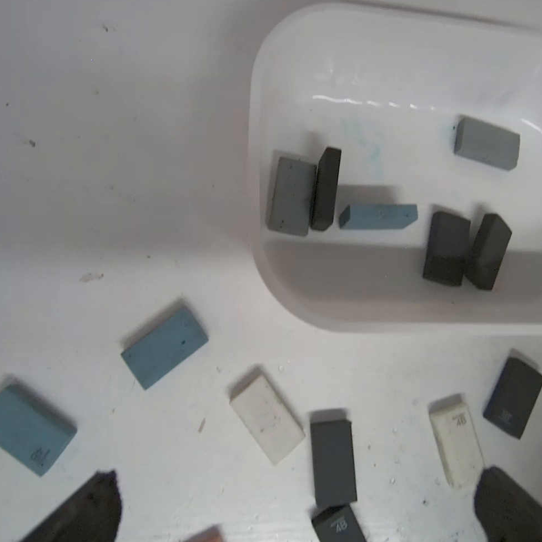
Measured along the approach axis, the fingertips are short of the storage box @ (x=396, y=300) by 0.154 m.
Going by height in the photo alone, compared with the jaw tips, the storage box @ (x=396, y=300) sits higher.
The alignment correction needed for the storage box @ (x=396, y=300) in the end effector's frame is 0.069 m right and 0.040 m down.
